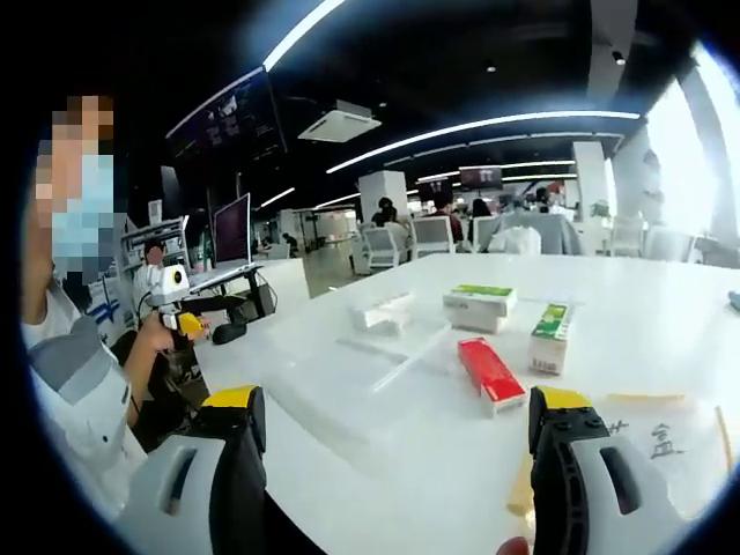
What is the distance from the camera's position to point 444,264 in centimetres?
103.3

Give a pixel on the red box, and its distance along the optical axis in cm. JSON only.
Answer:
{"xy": [488, 372], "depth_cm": 26.0}

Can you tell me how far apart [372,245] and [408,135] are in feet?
8.41

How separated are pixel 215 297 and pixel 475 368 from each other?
0.46 metres

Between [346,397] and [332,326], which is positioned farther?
[332,326]

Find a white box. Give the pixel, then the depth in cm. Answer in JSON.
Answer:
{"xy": [384, 313], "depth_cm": 44.1}

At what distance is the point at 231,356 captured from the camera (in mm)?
407

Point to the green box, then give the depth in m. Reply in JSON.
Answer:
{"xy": [552, 335], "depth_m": 0.253}

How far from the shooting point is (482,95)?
270.4cm

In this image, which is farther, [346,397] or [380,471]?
[346,397]

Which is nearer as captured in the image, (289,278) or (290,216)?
(289,278)

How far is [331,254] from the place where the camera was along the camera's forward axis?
5188mm

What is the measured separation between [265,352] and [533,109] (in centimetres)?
472.7

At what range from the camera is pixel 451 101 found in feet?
9.63

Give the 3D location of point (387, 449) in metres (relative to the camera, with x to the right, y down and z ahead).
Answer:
(-0.006, 0.162, 0.198)

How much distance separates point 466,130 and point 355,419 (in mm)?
5306

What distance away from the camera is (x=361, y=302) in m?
0.67

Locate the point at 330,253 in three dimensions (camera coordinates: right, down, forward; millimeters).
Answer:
(-1393, -611, 5200)

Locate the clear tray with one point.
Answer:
[347,387]

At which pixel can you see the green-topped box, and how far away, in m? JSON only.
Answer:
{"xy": [479, 304], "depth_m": 0.402}

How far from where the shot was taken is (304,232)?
5.41 m

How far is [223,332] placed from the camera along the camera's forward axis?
47.7 centimetres
